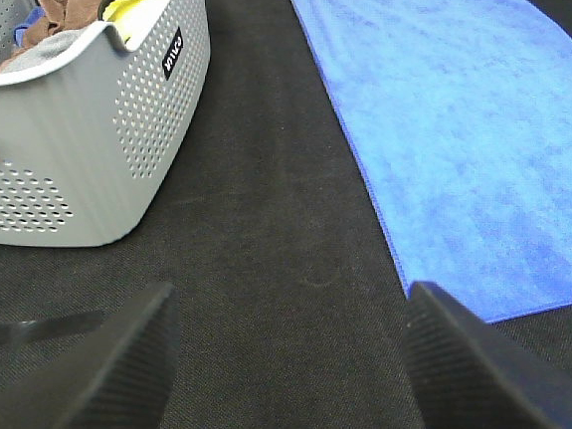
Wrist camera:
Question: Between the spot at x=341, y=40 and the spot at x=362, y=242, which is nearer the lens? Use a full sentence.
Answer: Weighing the spot at x=362, y=242 against the spot at x=341, y=40 for camera distance, the nearer is the spot at x=362, y=242.

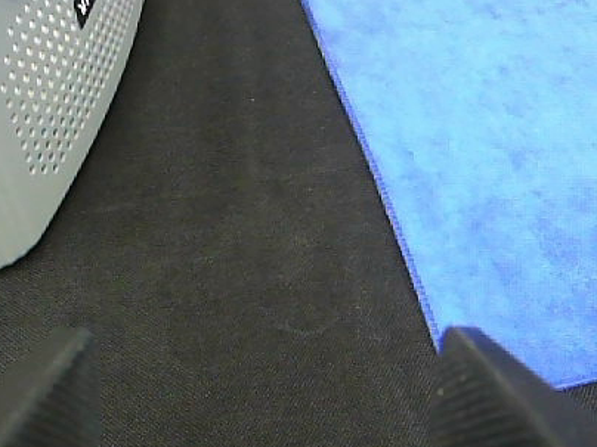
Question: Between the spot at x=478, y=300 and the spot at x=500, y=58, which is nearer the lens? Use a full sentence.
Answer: Weighing the spot at x=500, y=58 against the spot at x=478, y=300 for camera distance, the nearer is the spot at x=478, y=300.

